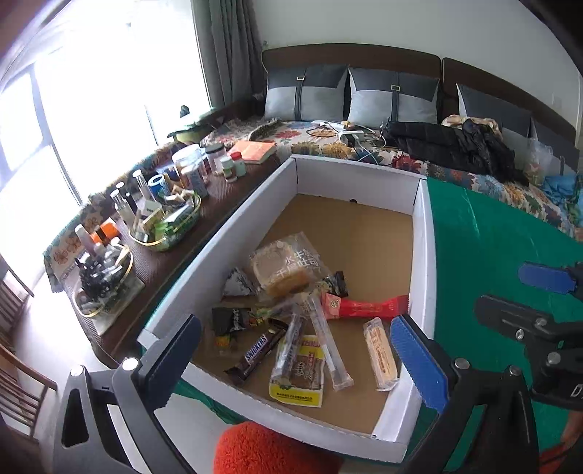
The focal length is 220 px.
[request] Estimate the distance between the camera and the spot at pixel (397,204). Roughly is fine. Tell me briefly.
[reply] It's about 0.46 m away.
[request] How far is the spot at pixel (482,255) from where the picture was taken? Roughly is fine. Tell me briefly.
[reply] Maybe 0.36 m.
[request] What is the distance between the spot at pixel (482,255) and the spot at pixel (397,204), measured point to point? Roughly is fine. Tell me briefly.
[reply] Around 0.23 m, point to point.
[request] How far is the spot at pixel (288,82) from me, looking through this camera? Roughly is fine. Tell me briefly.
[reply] 1.14 m from the camera.
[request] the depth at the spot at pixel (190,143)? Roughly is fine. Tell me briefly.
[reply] It's about 1.23 m away.
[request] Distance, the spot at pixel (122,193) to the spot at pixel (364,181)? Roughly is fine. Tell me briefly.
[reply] roughly 0.73 m
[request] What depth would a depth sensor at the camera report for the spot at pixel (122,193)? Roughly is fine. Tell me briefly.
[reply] Estimated at 0.57 m.
